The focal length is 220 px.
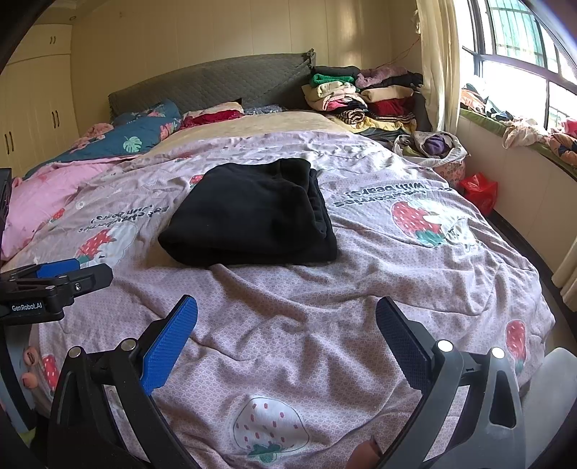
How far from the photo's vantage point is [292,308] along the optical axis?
0.614 ft

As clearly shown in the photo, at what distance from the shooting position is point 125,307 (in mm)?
195

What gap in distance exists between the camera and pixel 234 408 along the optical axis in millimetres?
123

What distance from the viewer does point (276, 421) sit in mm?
115

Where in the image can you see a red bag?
[478,189]

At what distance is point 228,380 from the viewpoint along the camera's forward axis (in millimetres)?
141

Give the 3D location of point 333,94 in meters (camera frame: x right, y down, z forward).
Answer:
(0.353, -1.059, 1.378)

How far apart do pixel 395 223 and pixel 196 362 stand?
0.305 metres

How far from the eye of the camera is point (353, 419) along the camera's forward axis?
0.114m

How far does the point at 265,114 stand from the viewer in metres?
1.533

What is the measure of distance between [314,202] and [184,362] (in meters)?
0.238

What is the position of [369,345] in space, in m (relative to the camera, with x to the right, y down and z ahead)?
(0.069, 0.089, 0.158)

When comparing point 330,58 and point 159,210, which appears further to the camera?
point 330,58

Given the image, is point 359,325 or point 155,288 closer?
point 359,325

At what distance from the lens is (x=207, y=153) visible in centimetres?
65.3

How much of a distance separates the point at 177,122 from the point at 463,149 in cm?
203.6

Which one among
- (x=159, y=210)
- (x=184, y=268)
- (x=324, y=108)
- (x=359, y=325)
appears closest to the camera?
(x=359, y=325)

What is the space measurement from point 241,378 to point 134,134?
126.8cm
